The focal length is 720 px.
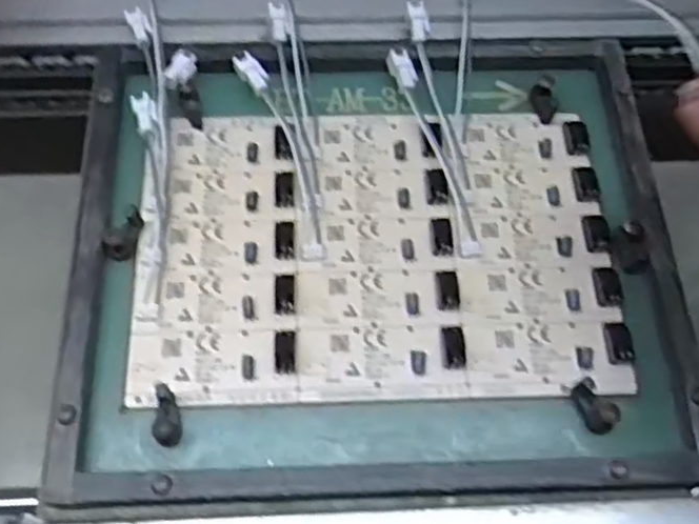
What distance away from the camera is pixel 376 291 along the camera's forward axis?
29.1 cm

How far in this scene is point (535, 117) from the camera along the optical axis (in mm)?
328

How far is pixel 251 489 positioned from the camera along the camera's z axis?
248mm

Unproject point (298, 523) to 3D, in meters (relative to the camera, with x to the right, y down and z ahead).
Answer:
(-0.018, 0.091, 0.251)

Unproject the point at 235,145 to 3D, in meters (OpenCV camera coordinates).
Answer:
(-0.051, -0.051, 0.318)

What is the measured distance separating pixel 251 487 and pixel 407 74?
0.186 m

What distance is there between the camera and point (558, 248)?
0.986ft

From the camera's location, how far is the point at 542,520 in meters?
0.251

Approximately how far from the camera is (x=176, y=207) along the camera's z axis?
0.302m

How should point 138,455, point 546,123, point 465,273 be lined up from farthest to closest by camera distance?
point 546,123 → point 465,273 → point 138,455

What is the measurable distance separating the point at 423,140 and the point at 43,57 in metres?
0.182

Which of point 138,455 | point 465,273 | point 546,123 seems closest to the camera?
point 138,455

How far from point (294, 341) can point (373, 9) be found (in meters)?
0.171

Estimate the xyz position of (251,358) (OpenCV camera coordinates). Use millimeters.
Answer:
(-38, 37, 275)

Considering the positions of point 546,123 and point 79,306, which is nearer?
point 79,306

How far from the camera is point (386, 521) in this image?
25.2 centimetres

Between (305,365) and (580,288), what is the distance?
4.54 inches

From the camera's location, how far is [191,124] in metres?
0.320

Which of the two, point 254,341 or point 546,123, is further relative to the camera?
point 546,123

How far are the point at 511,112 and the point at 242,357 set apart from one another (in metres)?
0.164

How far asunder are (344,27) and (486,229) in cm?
12.1

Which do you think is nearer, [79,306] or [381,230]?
[79,306]

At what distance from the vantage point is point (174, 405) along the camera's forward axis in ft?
0.865
